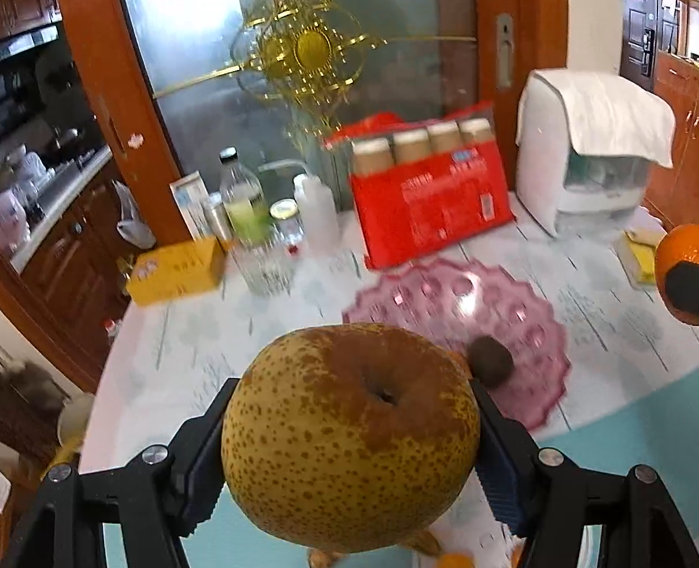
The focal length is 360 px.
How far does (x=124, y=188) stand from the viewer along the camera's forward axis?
159.5 cm

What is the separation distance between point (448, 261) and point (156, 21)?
64.0 cm

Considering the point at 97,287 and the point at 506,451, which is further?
the point at 97,287

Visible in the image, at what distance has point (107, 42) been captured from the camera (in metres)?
0.411

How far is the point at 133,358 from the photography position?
51.7 centimetres

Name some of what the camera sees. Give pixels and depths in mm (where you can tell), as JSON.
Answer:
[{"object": "pink scalloped glass bowl", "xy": [524, 318]}, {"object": "dark round fruit", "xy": [491, 360], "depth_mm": 380}, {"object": "large round speckled yellow-brown pear", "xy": [350, 439], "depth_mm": 66}]

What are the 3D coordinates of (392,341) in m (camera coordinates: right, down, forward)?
(0.011, 0.015, 0.090)

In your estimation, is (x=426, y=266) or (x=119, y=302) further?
(x=119, y=302)

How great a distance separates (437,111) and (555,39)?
296 millimetres

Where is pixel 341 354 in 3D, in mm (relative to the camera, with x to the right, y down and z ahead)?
(-2, 16, 82)

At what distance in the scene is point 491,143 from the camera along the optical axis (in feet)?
1.757

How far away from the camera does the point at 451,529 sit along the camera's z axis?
30.0 centimetres

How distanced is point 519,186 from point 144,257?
76.4cm

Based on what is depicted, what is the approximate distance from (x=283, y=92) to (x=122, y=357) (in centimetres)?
55.1

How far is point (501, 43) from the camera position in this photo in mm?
505

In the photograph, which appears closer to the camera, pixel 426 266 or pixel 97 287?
pixel 426 266

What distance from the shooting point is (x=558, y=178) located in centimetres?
49.5

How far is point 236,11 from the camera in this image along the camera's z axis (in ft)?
1.491
